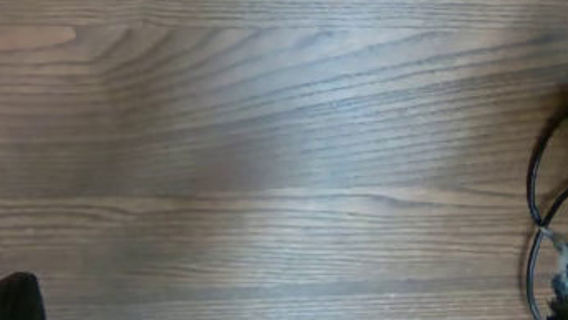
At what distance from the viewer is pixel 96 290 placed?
407 millimetres

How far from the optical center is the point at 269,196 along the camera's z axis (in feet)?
1.343

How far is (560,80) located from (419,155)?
0.130 m

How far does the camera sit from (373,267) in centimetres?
42.2

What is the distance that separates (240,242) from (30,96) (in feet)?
0.607

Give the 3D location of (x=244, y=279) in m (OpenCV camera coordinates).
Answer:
(-0.029, 0.089, 0.415)

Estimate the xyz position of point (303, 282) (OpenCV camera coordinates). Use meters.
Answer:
(0.016, 0.093, 0.419)

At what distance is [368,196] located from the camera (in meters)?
0.415

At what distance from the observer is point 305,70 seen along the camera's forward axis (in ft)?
1.317

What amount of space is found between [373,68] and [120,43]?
18.8cm

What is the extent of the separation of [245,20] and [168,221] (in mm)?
159

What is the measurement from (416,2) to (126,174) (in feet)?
0.831

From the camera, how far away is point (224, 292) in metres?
0.415

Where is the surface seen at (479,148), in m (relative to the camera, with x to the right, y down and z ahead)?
(0.154, -0.009, 0.418)

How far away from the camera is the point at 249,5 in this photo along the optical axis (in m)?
0.393

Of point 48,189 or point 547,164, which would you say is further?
point 547,164

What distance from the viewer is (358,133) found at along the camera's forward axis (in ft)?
1.344

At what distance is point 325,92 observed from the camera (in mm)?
404

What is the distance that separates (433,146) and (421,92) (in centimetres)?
4.3
